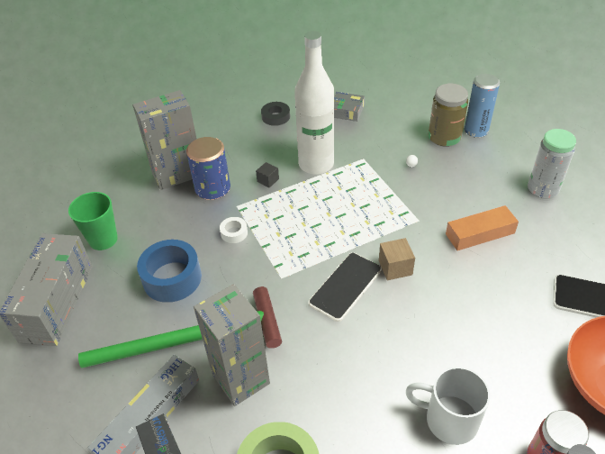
From the camera, how far is the box at pixel 347,105 (millimeters)? Reply in plain English.
=> The z-distance from the camera to the box at pixel 347,105 is 1417 millimeters.
What depth would a depth sensor at the camera report for the point at 12,139 (millimeters)? Reply in plain English.
=> Looking through the camera, the point at 12,139 is about 1425 millimeters away.
If I'm looking through this camera, how far away is the point at 355,109 (millimeters)? Reply in plain English.
=> The z-distance from the camera to the point at 355,109 is 1406 millimeters.
Nearer to camera: the point at 192,249, or the point at 66,413? Reply in plain English.
=> Looking at the point at 192,249 and the point at 66,413, the camera sits closer to the point at 66,413.
How far does the jar at pixel 552,163 lie from the point of view of this shot (millimeters)? Reply in plain English.
=> In camera coordinates, the jar at pixel 552,163 has a depth of 1162 millimeters.
Give the depth of the phone at pixel 600,299 relative to the camera. I need it in millimeters. Reply in plain English.
=> Measured from the camera, the phone at pixel 600,299 is 1053 millimeters away.
distance the box at pixel 347,105 and the phone at pixel 600,299
I need it in millimeters. Reply in plain English.
=> Measured point to point, the box at pixel 347,105 and the phone at pixel 600,299 are 672 millimeters apart.
